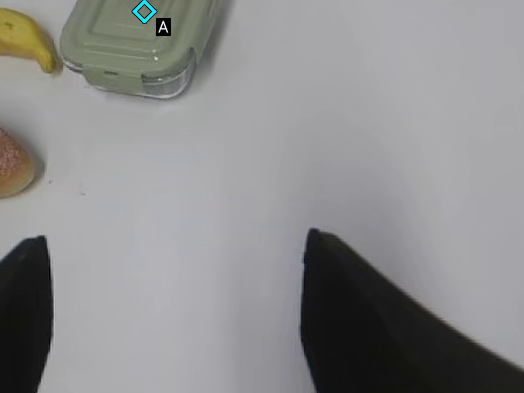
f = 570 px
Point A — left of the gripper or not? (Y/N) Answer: Y
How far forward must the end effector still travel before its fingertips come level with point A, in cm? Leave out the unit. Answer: 31.9
